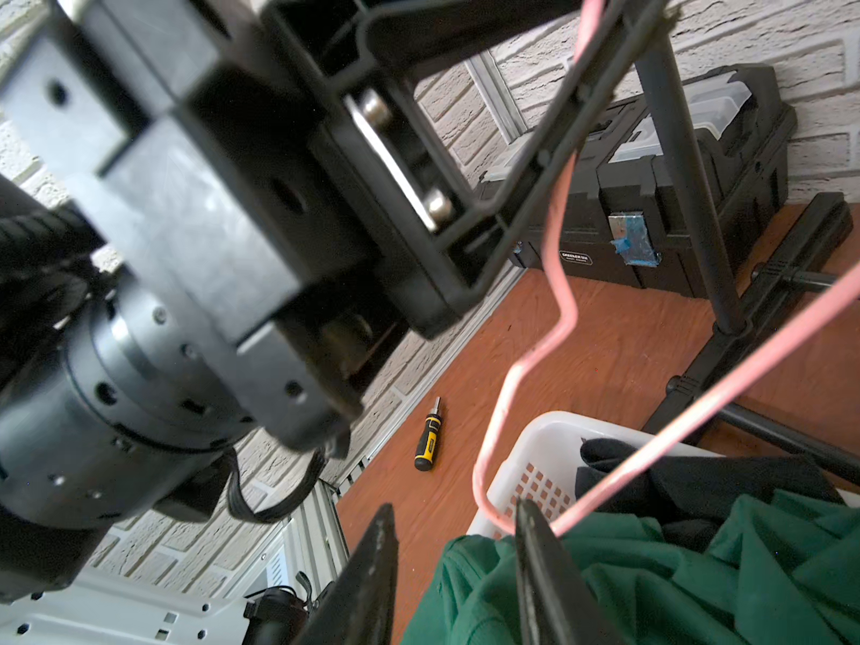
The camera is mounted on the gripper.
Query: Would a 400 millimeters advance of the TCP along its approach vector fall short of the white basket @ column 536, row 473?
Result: no
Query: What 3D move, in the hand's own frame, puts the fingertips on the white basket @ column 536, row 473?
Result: right: 72 millimeters, then down: 193 millimeters, then forward: 186 millimeters
